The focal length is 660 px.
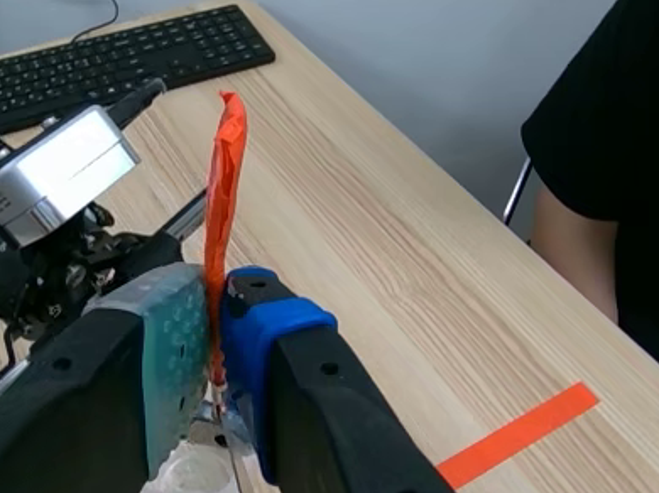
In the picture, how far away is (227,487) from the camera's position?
418 millimetres

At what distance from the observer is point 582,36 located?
845 mm

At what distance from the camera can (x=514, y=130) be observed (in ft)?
3.126

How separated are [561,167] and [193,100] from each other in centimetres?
38.4

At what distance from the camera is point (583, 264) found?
0.648 meters

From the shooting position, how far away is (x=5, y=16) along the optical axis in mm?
956

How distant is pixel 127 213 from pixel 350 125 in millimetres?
251

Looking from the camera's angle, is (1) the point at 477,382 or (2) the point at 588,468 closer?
(2) the point at 588,468

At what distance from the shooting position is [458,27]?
86.2 cm

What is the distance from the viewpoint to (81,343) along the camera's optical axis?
89 millimetres

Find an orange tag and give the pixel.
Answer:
(223,205)

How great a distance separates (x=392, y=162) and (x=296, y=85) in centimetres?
16.2

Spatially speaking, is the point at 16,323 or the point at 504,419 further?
the point at 504,419

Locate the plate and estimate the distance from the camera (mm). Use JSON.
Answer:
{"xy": [191, 492], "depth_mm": 421}

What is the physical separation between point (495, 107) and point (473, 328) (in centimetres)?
48.7

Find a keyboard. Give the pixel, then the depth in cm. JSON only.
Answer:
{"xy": [93, 65], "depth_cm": 72.9}

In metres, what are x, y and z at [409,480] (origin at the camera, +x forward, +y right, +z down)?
(0.068, 0.008, 0.024)

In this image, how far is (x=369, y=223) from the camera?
0.607 m

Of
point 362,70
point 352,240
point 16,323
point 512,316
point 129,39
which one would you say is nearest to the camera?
point 16,323

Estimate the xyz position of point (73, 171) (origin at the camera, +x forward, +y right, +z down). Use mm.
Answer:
(205, -81, -24)
